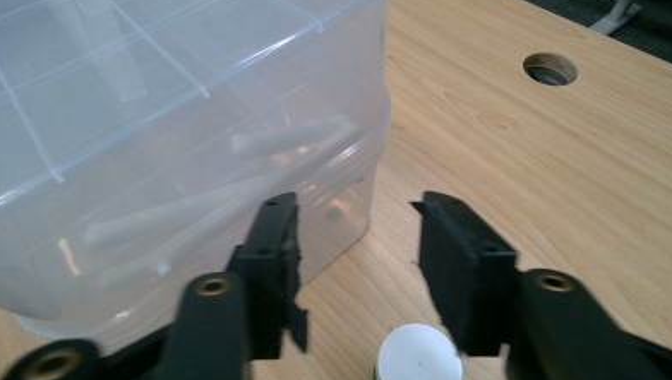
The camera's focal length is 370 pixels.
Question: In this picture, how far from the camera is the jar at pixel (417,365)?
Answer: around 17.4 centimeters

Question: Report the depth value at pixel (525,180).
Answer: around 29.6 centimeters

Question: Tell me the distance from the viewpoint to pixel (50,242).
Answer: around 10.8 centimeters

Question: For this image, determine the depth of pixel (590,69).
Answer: around 36.5 centimeters

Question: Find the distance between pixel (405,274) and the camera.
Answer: around 25.7 centimeters

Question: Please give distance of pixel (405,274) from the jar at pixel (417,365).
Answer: around 8.7 centimeters

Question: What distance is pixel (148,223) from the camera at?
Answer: around 12.9 centimeters

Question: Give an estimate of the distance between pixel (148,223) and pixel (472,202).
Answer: around 23.2 centimeters

